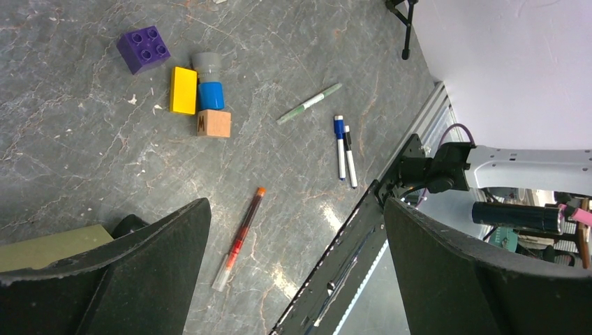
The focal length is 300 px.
Which lies at a smaller distance from the gripper's fingertips, the green pen at (x=327, y=92) or the purple brick at (x=142, y=49)?
Answer:
the purple brick
Which side is the green pen at (x=327, y=92) on compared to the red pen at (x=223, y=276) in the image, right or left?
Answer:
right
